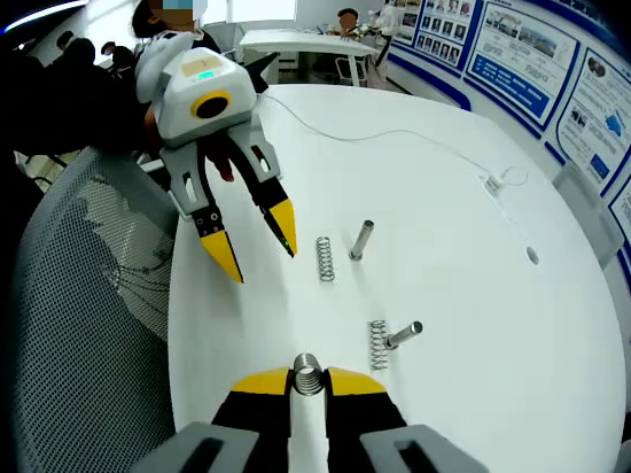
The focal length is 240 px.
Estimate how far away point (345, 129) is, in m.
0.462
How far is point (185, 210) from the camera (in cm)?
16.9
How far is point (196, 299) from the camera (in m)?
0.240
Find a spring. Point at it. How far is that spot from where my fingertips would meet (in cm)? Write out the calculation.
Where the fingertips would meet: pixel (316, 365), depth: about 12.5 cm
Spring: pixel (326, 272), depth: about 26.5 cm
Ahead = object depth - fingertip depth = 26.5 - 12.5 = 14.0 cm
Right of the fingertips: about 1.5 cm
Down from the fingertips: about -4.2 cm
Total distance = sqrt(ahead^2 + right^2 + down^2) = sqrt(14.0^2 + 1.5^2 + (-4.2)^2) = 14.7 cm
